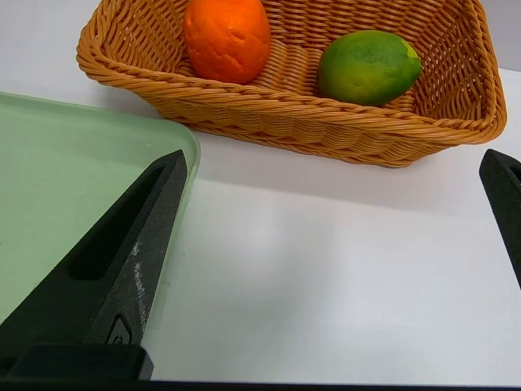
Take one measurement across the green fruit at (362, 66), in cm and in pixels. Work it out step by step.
Actual span ≈ 8.2 cm
Endpoints: (321, 59), (418, 76)
Span in pixels = sqrt((418 - 321)^2 + (76 - 59)^2) = 98 px
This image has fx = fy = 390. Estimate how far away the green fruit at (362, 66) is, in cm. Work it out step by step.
Distance from the camera = focal length * actual span / span in pixels = 390 * 8.2 / 98 = 32.6 cm
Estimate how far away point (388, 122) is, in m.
0.25
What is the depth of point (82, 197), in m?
0.29
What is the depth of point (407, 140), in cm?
27.0
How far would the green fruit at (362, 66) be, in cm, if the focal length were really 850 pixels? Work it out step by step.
Distance from the camera = focal length * actual span / span in pixels = 850 * 8.2 / 98 = 71.1 cm
